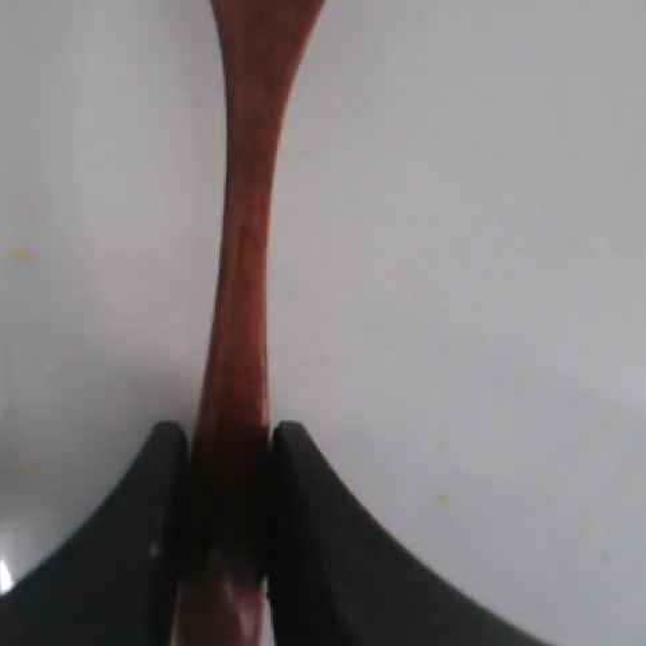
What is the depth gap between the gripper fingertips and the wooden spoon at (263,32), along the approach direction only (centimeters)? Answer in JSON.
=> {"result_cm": 1.9}
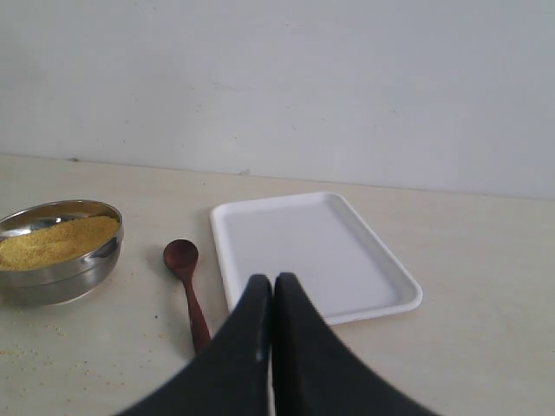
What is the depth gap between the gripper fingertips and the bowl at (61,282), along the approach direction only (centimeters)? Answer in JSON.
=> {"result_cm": 25.0}
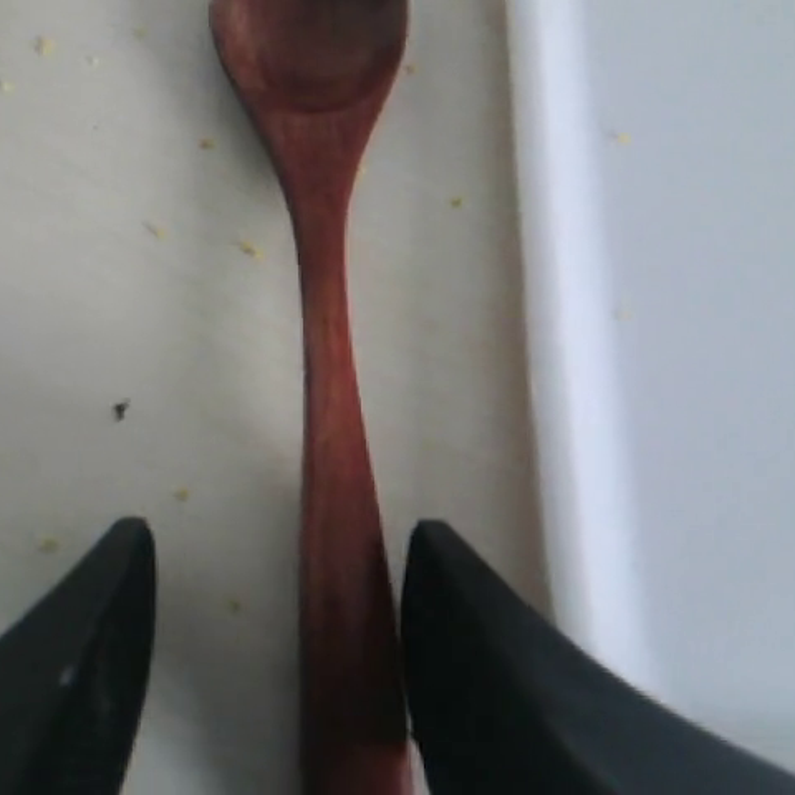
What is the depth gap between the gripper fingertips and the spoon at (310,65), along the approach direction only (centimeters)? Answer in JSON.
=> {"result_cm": 6.9}
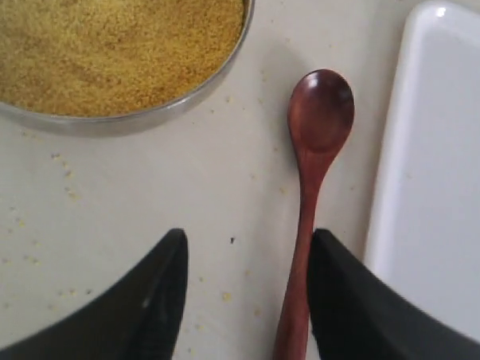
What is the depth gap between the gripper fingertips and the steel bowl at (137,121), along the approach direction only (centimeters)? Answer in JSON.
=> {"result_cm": 5.1}
